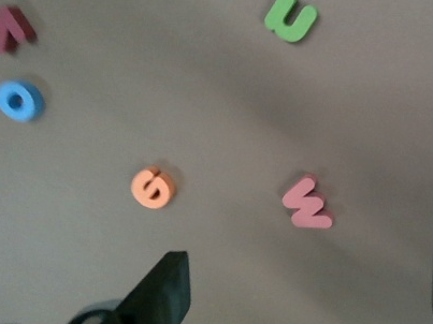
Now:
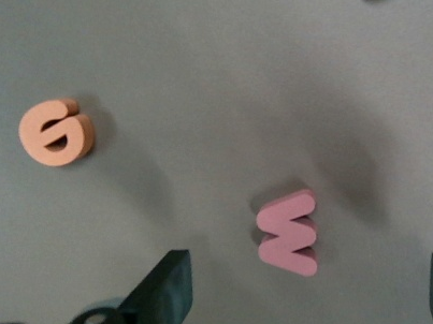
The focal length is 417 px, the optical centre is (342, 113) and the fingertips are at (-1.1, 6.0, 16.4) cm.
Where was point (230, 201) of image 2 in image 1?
[265, 195]
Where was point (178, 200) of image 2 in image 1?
[235, 204]
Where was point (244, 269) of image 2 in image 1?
[288, 234]
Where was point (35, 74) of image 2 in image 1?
[128, 158]
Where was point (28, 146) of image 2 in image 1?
[140, 200]
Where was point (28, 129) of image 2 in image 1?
[136, 190]
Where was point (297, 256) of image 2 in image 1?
[316, 217]
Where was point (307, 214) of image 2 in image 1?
[312, 189]
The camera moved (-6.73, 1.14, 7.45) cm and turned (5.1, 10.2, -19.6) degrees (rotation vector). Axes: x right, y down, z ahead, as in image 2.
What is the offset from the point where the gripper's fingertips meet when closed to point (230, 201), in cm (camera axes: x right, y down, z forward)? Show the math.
Match in image 1: (265, 195)
Lens distortion: small
Without the rotation = (265, 195) rotated by (-5.1, -10.2, 19.6) degrees = (152, 193)
Shift in x = 152 - 230 = -78 px
Pixels from centre = 152 - 342 = -190 px
Depth = (focal length * move right - pixels from centre * move ahead) / shift = (417 * (-6.73) - (-190) * 7.45) / (-78) = (-2806.41 - (-1415.5)) / (-78) = -1390.91 / (-78) = 17.8 cm
Right of the camera = (x - centre x) * depth / focal length = (230 - 342) * 17.8 / 417 = -4.8 cm
Down from the camera = (y - centre y) * depth / focal length = (201 - 113) * 17.8 / 417 = 3.8 cm
Offset = (right, down, depth) - fingertips = (-4.8, 3.8, 17.8) - (-1.1, 6.0, 16.4) = (-3.7, -2.2, 1.4) cm
Between the fingers? no
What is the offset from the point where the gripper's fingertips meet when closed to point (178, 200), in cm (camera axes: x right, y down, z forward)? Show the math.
Match in image 1: (235, 204)
Lens distortion: small
Without the rotation = (235, 204) rotated by (-5.1, -10.2, 19.6) degrees = (115, 192)
Shift in x = 115 - 178 = -63 px
Pixels from centre = 115 - 342 = -227 px
Depth = (focal length * move right - pixels from centre * move ahead) / shift = (417 * (-6.73) - (-227) * 7.45) / (-63) = (-2806.41 - (-1691.15)) / (-63) = -1115.26 / (-63) = 17.7 cm
Right of the camera = (x - centre x) * depth / focal length = (178 - 342) * 17.7 / 417 = -7.0 cm
Down from the camera = (y - centre y) * depth / focal length = (200 - 113) * 17.7 / 417 = 3.7 cm
Offset = (right, down, depth) - fingertips = (-7.0, 3.7, 17.7) - (-1.1, 6.0, 16.4) = (-5.9, -2.3, 1.3) cm
Between the fingers? no
